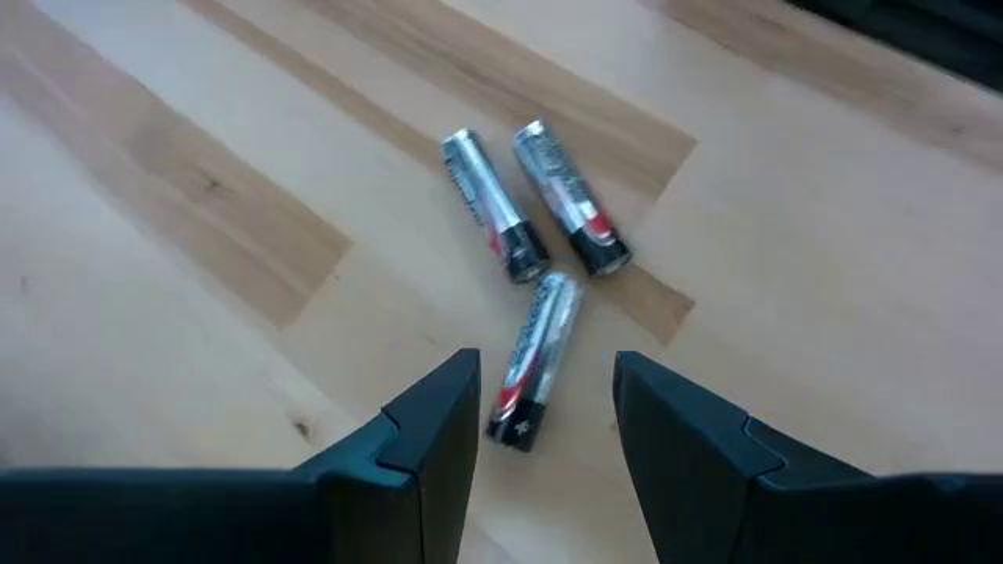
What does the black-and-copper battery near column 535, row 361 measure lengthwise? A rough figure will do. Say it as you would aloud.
five centimetres
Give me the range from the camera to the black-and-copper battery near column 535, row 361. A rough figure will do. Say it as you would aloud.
fourteen centimetres
